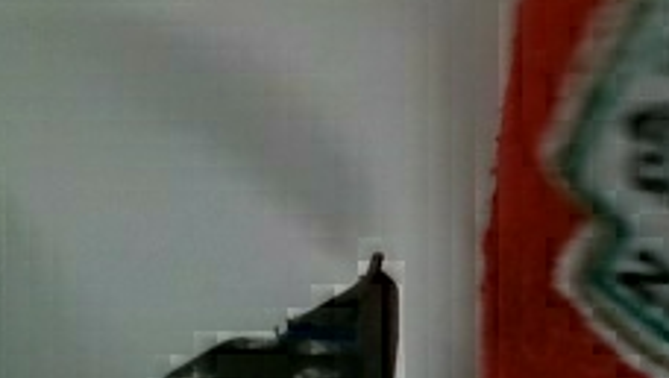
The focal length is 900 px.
Operator: Give the 3D distance separating pixel (374, 332) and pixel (48, 77). Round it.
Robot: Between pixel (374, 332) and pixel (48, 77), the distance is 4 inches.
Operator: Give the 3D distance separating pixel (227, 1) and pixel (92, 265). Round it.
Robot: Between pixel (227, 1) and pixel (92, 265), the distance is 2 inches.
Operator: Give the 3D distance separating pixel (262, 364) and pixel (180, 4). Round it.
Robot: Between pixel (262, 364) and pixel (180, 4), the distance is 4 inches.
Operator: depth from camera for pixel (92, 265)
Round it.
Robot: From the look of it, pixel (92, 265) is 7 inches from the camera.
Operator: How far is pixel (48, 77) beyond pixel (262, 364) as seen from the camera? Round it.
Robot: With pixel (262, 364) set to zero depth, pixel (48, 77) sits at 3 inches.
